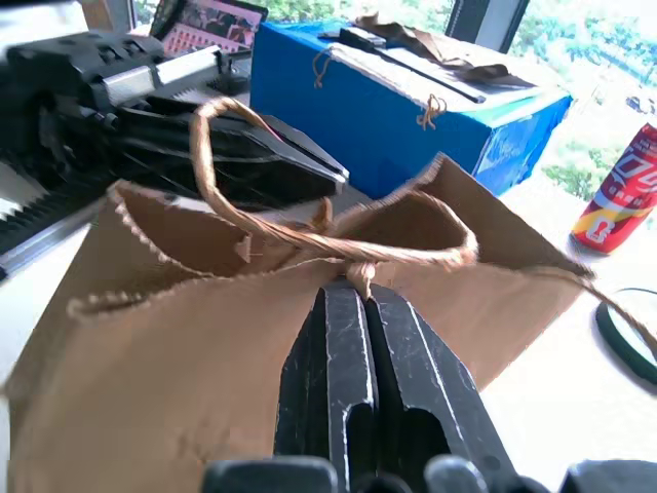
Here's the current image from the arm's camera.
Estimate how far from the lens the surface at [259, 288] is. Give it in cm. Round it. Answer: 10 cm
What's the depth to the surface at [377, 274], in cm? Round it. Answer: 10 cm
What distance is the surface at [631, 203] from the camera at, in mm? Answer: 398 mm
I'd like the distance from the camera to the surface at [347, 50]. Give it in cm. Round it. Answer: 39 cm
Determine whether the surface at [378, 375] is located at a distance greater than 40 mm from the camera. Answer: yes
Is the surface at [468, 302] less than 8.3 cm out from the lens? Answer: no
